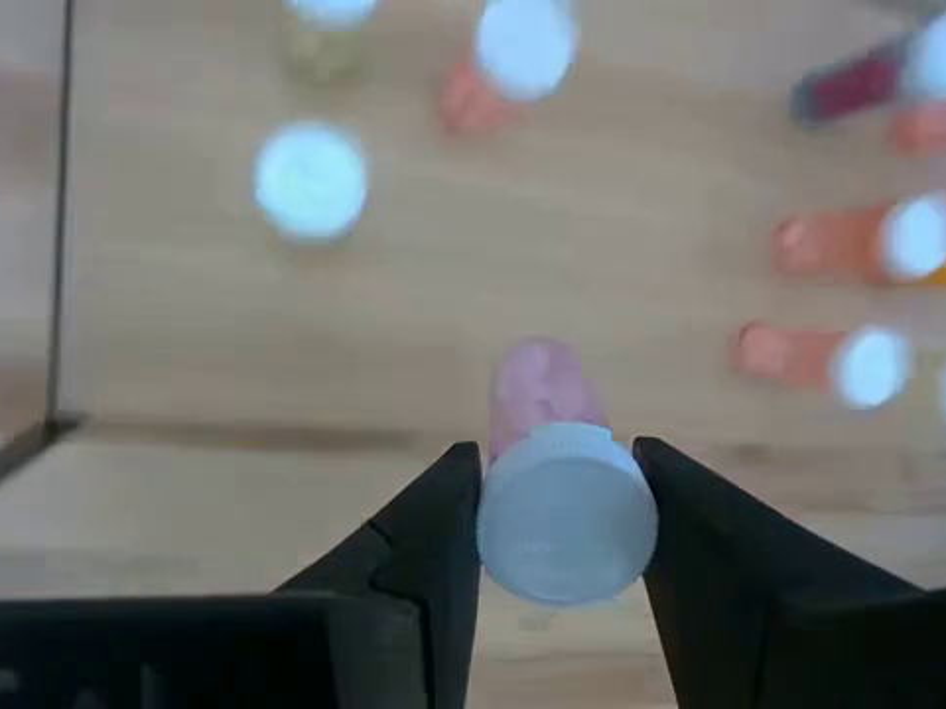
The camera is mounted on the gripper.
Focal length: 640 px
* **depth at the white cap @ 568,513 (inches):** 4
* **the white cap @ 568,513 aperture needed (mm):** 24
